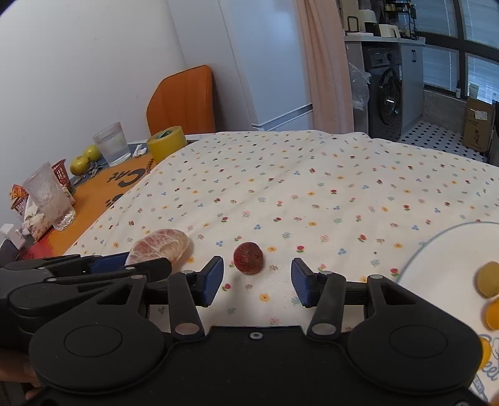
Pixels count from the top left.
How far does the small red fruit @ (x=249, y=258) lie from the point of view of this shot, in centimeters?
18.6
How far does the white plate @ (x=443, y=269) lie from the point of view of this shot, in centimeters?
12.2
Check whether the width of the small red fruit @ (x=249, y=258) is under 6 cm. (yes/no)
Yes
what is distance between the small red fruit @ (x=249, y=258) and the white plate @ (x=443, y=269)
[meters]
0.154
